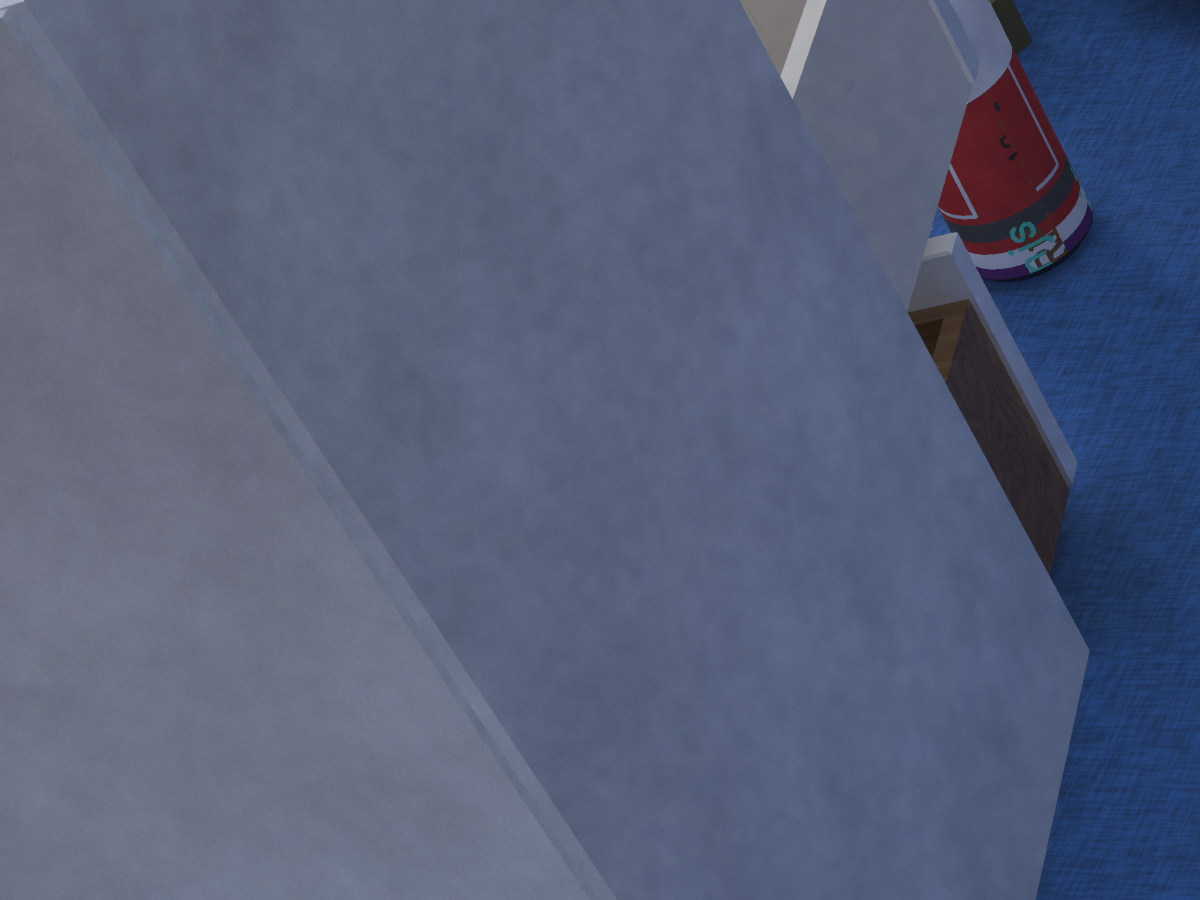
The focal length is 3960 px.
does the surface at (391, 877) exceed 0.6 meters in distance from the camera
Yes
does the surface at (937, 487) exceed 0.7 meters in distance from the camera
Yes
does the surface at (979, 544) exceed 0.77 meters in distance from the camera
Yes
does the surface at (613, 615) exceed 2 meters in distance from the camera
No
